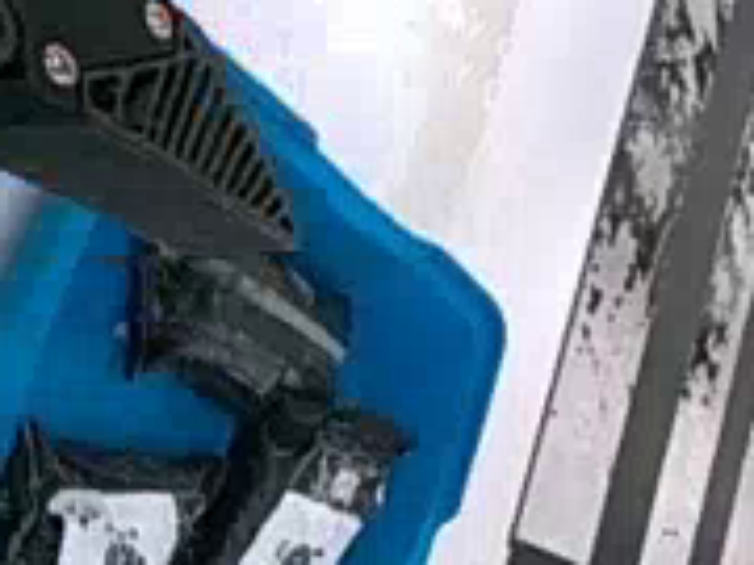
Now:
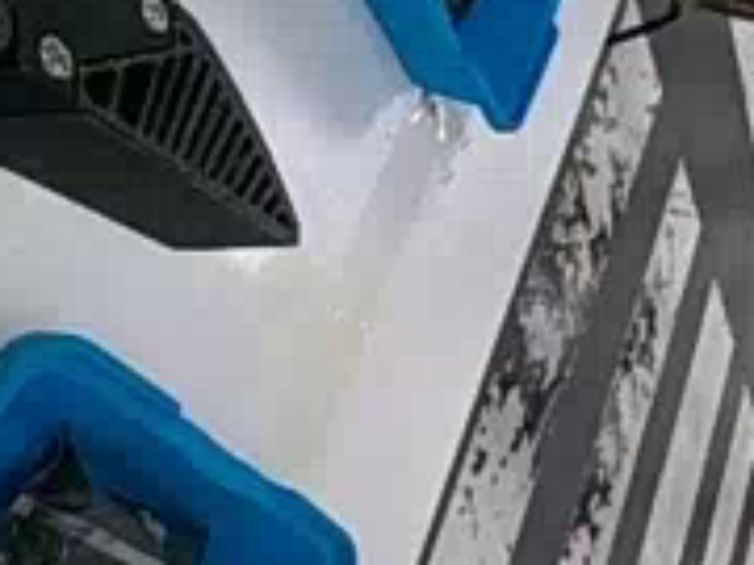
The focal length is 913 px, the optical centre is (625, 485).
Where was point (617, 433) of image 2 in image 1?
[732, 266]
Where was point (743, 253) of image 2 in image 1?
out of view
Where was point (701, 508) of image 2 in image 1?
out of view
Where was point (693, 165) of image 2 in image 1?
out of view
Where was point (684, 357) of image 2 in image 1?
out of view
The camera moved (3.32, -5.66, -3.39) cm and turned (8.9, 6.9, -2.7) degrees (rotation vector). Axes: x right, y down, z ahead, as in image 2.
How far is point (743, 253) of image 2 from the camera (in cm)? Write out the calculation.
In image 1: out of view, so can't triangulate
Estimated depth ≈ 454.5 cm
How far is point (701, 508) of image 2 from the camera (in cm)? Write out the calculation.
In image 1: out of view, so can't triangulate
Estimated depth ≈ 441.0 cm
